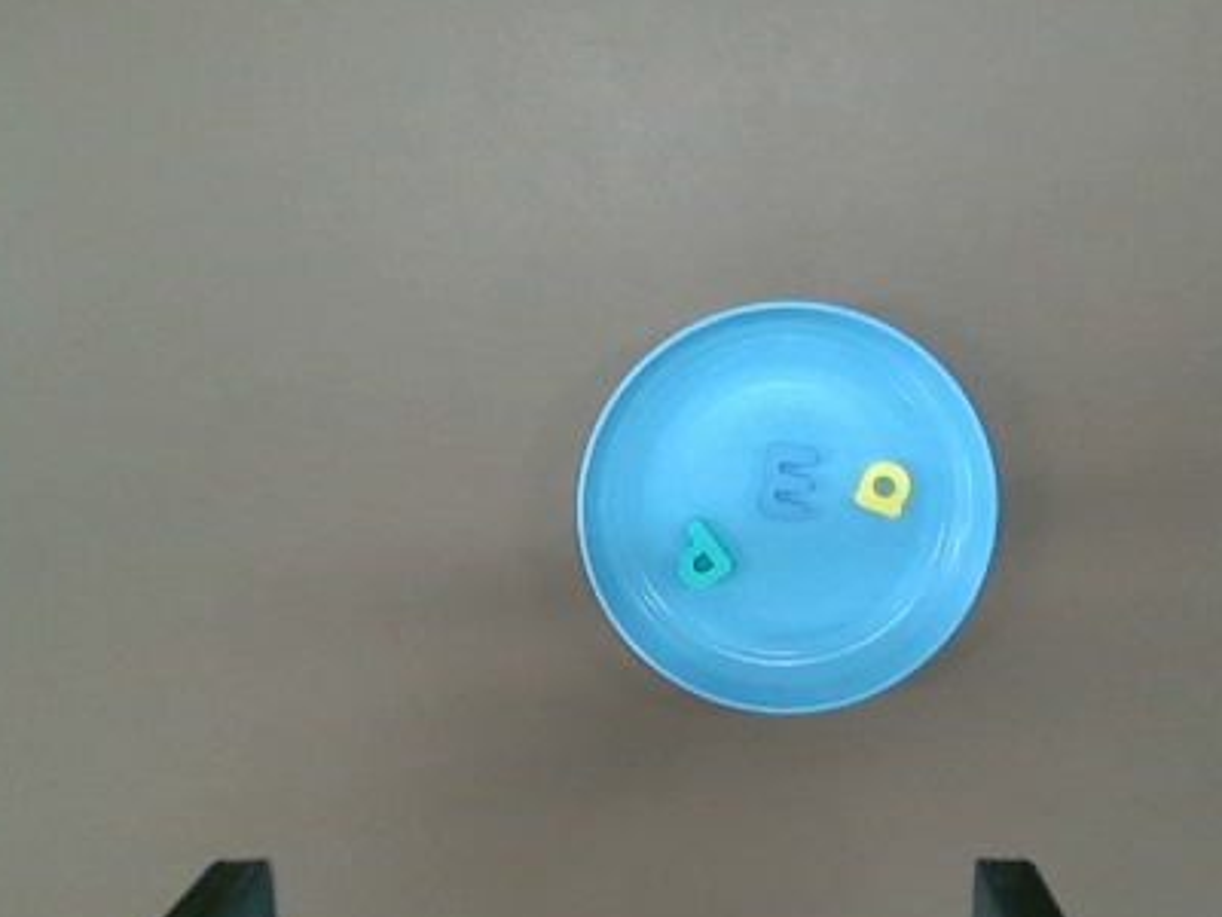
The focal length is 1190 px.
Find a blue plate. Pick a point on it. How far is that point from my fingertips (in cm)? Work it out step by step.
Where the fingertips would meet: pixel (628, 886), depth ~ 16.4 cm
Blue plate: pixel (786, 484), depth ~ 56.9 cm
Ahead = object depth - fingertip depth = 56.9 - 16.4 = 40.5 cm
Right of the fingertips ~ 5.1 cm
Down from the fingertips ~ -4.0 cm
Straight-line distance = sqrt(ahead**2 + right**2 + down**2) = sqrt(40.5**2 + 5.1**2 + (-4.0)**2) = 41.0 cm
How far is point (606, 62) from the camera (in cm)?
55.1
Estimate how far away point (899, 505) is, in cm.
57.0
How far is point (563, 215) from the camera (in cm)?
56.1
